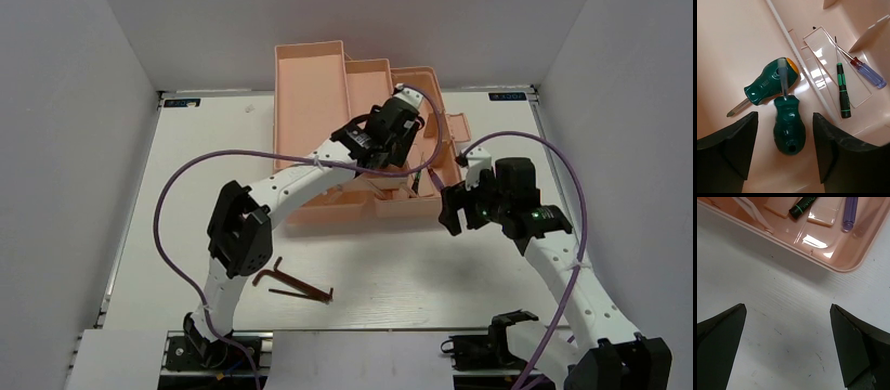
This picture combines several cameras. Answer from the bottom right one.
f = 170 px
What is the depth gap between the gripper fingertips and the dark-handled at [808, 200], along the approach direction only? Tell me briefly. About 7.0 inches.
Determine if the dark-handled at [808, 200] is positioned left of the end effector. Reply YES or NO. NO
